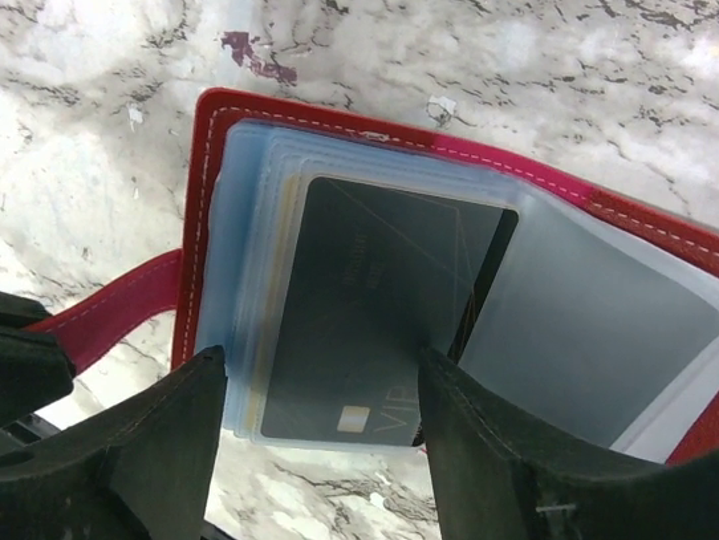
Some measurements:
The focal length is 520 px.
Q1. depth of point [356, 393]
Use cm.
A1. 15.6 centimetres

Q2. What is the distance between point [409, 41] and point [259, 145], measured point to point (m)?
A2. 0.049 metres

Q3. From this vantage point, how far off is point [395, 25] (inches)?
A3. 5.3 inches

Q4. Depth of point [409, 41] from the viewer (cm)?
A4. 13.6 centimetres

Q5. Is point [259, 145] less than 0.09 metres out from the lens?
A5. no

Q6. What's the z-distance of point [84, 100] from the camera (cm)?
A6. 17.6 centimetres

